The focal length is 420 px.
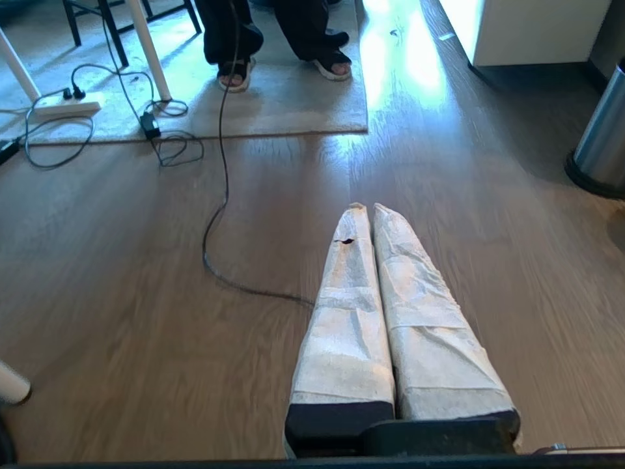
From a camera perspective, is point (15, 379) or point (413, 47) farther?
point (413, 47)

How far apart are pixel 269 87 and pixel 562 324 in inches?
49.86

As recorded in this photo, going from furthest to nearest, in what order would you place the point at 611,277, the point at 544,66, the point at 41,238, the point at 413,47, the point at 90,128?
the point at 413,47, the point at 544,66, the point at 90,128, the point at 41,238, the point at 611,277

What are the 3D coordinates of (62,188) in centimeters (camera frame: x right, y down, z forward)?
(-73.9, -13.5, 128.3)

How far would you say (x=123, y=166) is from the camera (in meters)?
1.340

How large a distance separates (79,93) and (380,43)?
3.989 feet

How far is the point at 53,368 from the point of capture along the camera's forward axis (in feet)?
2.857

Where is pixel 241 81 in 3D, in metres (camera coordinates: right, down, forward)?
(-0.265, -0.571, 1.609)

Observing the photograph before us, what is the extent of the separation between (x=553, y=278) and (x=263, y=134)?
0.952 meters

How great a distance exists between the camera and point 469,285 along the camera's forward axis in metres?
0.934

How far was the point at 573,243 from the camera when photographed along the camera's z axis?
0.995 meters

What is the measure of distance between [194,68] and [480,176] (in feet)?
4.017

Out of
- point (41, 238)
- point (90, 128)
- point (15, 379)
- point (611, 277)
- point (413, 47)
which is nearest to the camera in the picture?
point (15, 379)

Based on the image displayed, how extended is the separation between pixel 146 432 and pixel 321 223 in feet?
1.985

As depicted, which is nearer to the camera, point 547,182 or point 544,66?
point 547,182

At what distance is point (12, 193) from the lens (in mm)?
1285

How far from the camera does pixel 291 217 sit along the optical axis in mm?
1126

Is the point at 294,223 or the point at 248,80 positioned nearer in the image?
the point at 294,223

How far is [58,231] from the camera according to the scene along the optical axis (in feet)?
3.781

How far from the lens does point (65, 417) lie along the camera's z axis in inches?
31.39

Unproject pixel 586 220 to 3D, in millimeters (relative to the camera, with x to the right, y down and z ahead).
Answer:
(699, -36, 1046)

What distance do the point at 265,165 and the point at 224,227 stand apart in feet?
0.894

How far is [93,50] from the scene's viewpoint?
1.933m
